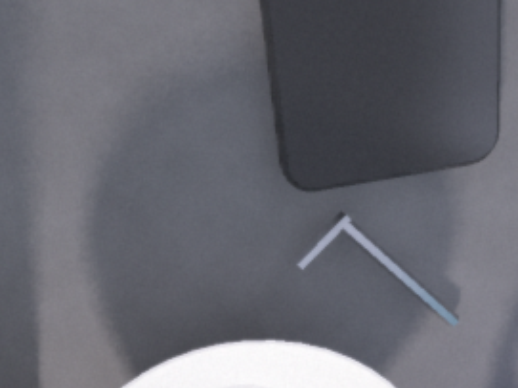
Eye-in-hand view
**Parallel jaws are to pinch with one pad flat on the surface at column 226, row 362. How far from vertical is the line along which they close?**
40°.

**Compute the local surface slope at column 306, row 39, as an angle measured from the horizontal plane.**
0°.

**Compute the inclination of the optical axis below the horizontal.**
73°.

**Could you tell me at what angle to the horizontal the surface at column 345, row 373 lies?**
47°.

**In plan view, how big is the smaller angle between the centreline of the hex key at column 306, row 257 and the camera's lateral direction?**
43°.

